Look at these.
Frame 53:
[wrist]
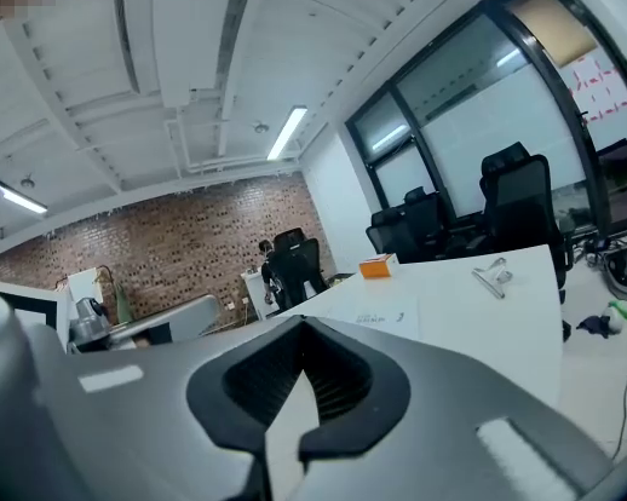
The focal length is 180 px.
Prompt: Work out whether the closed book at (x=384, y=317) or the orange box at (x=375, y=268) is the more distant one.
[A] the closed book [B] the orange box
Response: [B]

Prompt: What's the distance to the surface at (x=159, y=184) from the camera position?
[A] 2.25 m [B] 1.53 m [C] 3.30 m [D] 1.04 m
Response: [A]

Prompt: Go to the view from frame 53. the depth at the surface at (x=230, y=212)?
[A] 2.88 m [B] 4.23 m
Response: [A]

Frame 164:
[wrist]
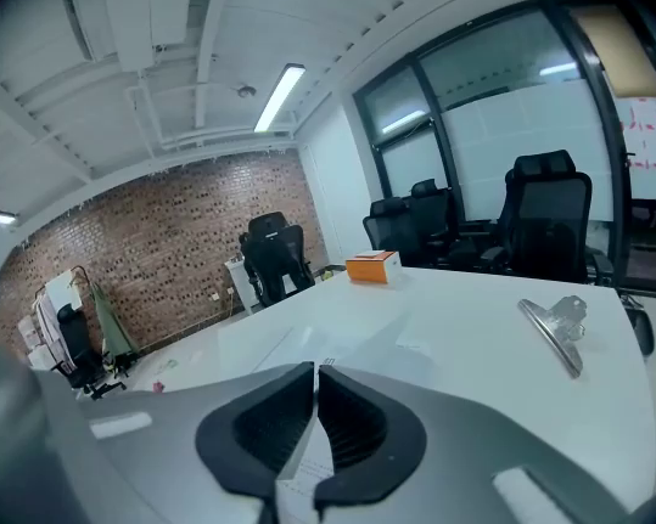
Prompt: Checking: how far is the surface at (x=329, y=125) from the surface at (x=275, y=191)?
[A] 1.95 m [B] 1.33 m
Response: [B]

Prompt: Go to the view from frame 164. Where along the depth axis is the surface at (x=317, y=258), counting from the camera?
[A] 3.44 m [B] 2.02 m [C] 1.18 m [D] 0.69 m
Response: [A]

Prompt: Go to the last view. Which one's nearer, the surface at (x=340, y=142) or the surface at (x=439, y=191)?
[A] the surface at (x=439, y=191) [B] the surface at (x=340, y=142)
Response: [A]

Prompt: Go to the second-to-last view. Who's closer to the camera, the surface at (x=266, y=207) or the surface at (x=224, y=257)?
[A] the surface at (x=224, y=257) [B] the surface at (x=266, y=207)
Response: [A]

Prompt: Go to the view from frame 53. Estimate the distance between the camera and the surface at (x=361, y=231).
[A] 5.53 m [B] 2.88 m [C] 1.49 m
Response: [B]

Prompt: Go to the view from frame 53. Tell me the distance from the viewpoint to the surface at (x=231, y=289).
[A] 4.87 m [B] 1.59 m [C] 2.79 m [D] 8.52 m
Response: [C]

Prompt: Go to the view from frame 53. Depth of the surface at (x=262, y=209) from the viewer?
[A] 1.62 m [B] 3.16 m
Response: [B]

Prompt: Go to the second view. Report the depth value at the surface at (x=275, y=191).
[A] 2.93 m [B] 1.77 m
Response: [A]

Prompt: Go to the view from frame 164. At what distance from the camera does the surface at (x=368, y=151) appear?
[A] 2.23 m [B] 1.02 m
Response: [A]

